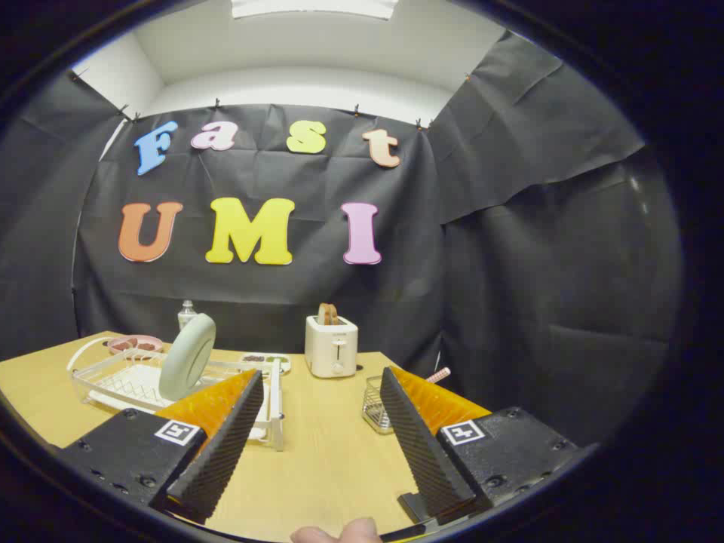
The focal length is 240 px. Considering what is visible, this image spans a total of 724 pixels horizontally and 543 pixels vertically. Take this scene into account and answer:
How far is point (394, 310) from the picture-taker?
1027mm

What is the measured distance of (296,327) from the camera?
2.903 feet

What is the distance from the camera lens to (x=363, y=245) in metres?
1.004

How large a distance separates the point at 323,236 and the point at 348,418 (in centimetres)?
77.1

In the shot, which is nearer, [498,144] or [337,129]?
[498,144]

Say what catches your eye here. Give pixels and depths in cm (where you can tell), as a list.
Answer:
- white toaster [330, 345]: 59.1 cm
- small bottle [186, 313]: 55.2 cm
- pale grey-green plate [187, 356]
- small tray [266, 359]
- white dish rack [117, 381]
- pink spoon handle [438, 375]

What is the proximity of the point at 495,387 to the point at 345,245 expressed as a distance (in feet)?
2.889

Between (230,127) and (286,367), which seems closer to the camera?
(286,367)

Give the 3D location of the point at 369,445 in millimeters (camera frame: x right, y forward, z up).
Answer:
(25, 282, -307)

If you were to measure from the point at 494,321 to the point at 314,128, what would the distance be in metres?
1.252

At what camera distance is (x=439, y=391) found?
0.107m

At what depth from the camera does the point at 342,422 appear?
13.80 inches

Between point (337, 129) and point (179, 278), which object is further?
point (337, 129)

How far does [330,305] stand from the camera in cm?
70.1

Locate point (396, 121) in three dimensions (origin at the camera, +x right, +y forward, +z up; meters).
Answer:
(0.237, 1.128, 0.980)

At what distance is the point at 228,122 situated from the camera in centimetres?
84.0

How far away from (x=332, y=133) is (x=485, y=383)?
4.709 ft

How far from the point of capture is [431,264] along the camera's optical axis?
3.513ft
